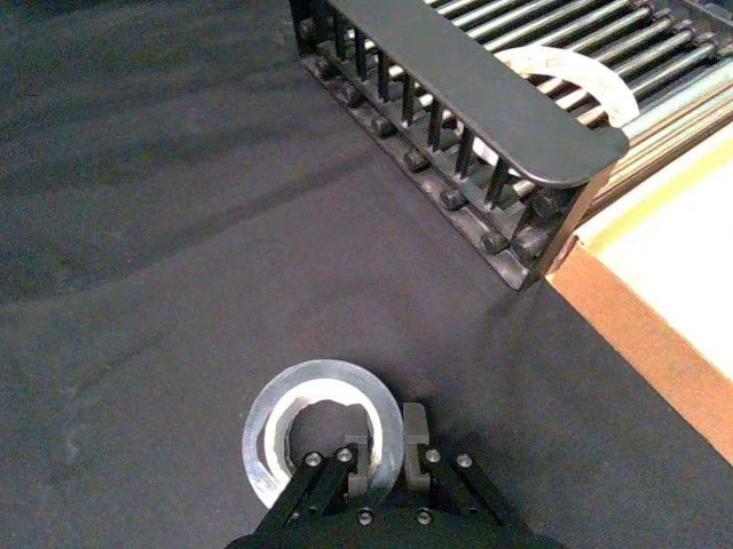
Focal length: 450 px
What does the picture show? A robot gripper is at a silver, tape-like ring on a dark cloth, near a black-framed rack of metal rods with a white ring on it.
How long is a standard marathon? About 42.2 kilometres
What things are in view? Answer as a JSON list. ["silver tape-like ring", "black gripper", "black-framed rack with metal rods", "white ring", "orange-brown box-like object with a pale top", "dark cloth"]
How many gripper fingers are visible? There are two gripper fingers.
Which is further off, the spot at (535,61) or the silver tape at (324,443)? The spot at (535,61)
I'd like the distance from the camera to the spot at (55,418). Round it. About 20 cm
